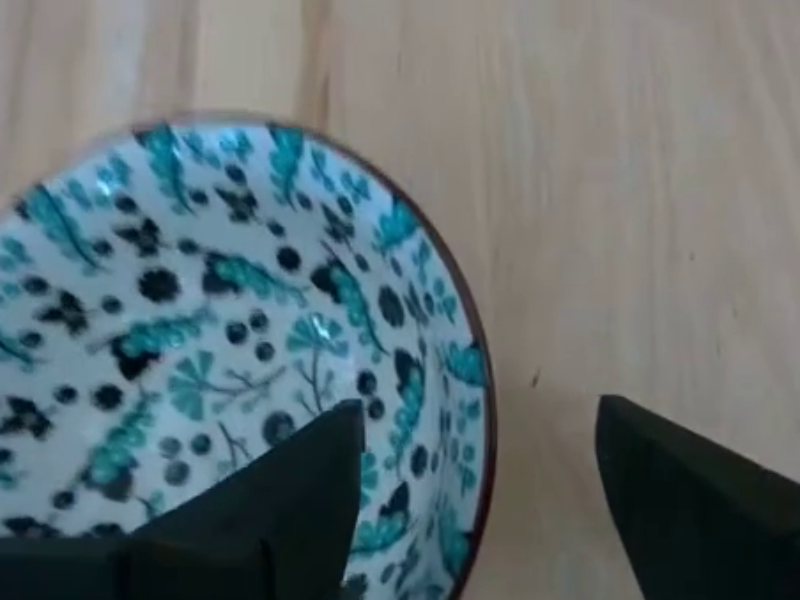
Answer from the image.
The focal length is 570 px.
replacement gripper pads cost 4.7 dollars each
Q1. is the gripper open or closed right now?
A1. it's open

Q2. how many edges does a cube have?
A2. a cube has 12 edges.

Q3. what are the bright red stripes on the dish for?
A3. there aren't any red stripes on the dish, it has a teal and black floral pattern.

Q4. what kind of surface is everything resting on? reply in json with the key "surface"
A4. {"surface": "light wood"}

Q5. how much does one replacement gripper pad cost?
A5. one replacement gripper pad costs 4.7 dollars.

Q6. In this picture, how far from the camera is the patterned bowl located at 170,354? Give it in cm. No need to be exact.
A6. roughly 15 centimeters

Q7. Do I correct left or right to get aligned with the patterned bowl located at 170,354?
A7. left

